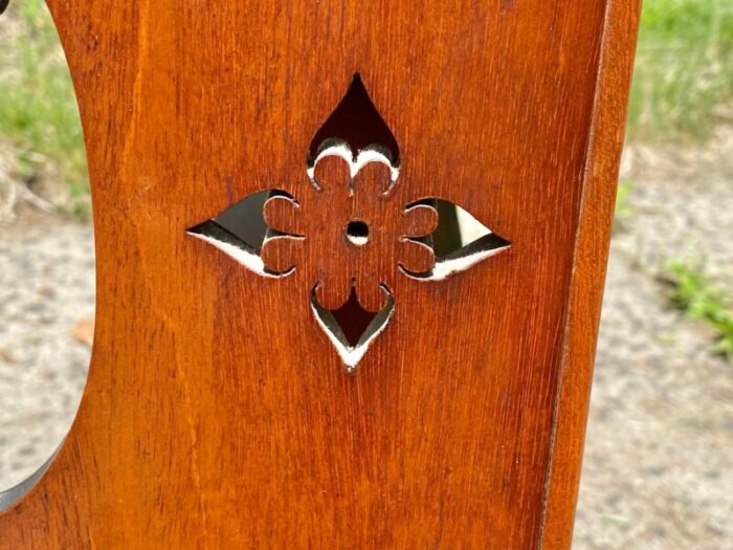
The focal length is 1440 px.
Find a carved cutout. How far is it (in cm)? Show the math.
Pixel: (352, 228)
Opposite edges: (192, 228), (506, 244)
Size in pixels = √((506 − 192)² + (244 − 228)²) = 314 px
Physical size ≈ 10.5 cm
Distance = focal length × physical size ÷ size in pixels = 1440 × 10.5 ÷ 314 = 48.2 cm
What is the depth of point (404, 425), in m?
0.503
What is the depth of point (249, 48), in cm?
45.9
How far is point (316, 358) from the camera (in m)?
0.495
